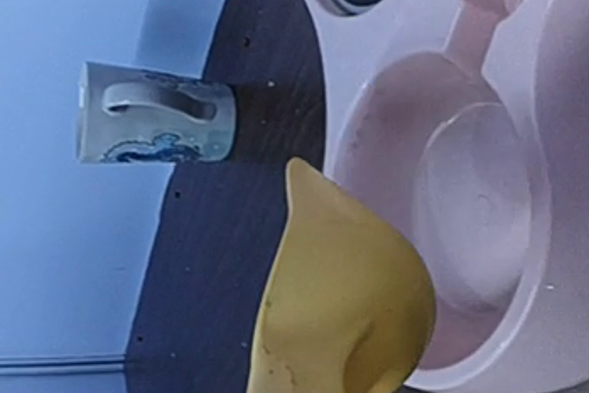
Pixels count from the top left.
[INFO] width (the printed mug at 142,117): 8 cm.
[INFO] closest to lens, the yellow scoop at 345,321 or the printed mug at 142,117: The yellow scoop.
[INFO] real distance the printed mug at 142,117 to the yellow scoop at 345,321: 38 cm.
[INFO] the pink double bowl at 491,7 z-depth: 18 cm.
